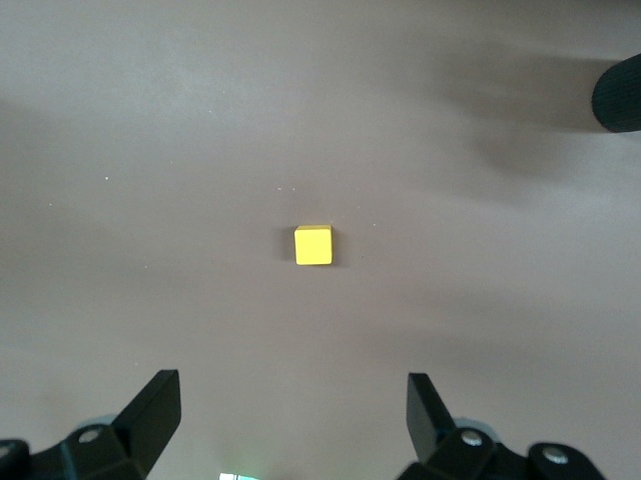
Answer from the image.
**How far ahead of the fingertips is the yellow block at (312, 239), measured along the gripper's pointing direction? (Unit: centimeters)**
38.3 cm.

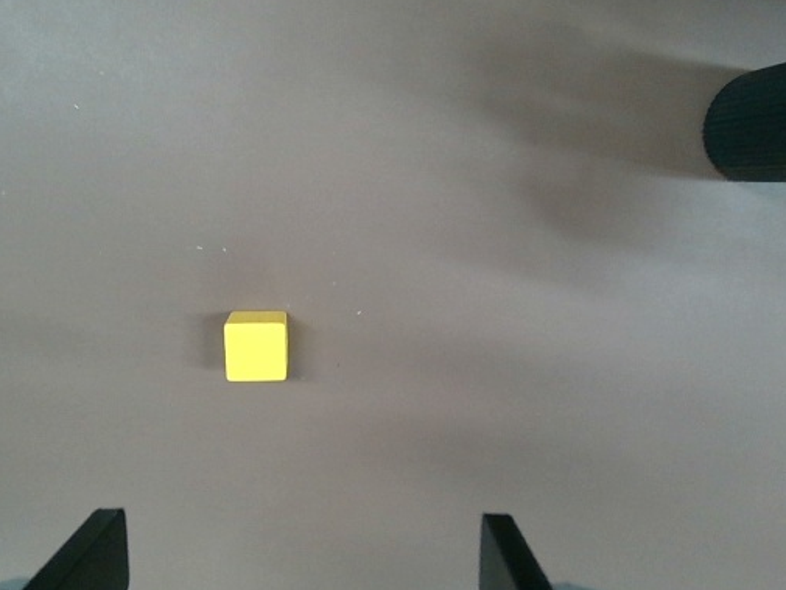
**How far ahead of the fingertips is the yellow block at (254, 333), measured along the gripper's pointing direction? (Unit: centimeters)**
33.3 cm.

